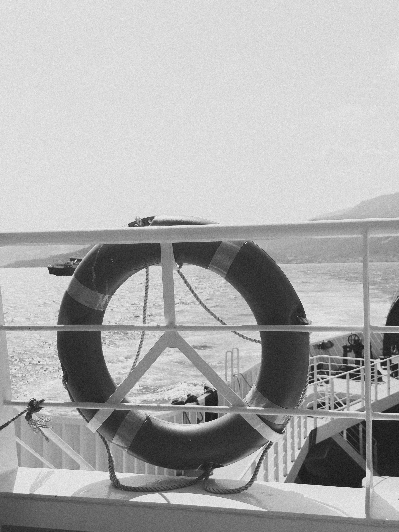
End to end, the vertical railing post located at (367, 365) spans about 0.8 m.
